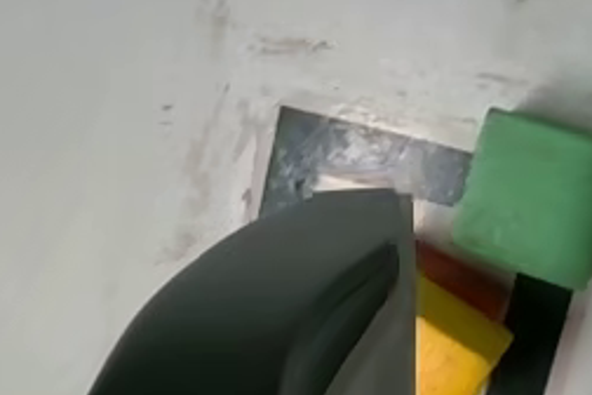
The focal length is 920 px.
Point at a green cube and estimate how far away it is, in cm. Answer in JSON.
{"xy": [546, 184], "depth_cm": 24.3}
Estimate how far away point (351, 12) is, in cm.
28.7
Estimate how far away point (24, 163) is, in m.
0.33
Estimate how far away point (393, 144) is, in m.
0.29
